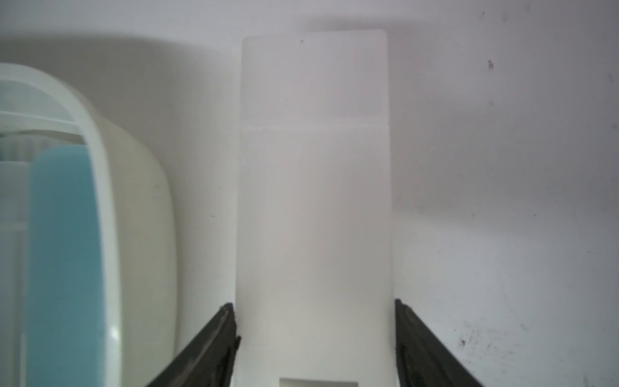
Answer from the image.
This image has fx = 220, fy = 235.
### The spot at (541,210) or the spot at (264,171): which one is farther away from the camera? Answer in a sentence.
The spot at (541,210) is the farther one.

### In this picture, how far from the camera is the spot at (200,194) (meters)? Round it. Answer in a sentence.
The camera is 0.18 m from the spot at (200,194).

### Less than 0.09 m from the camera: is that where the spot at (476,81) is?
no

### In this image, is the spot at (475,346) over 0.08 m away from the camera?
yes

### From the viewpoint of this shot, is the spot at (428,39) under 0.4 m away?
yes

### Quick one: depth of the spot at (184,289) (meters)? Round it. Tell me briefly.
0.19 m, roughly.

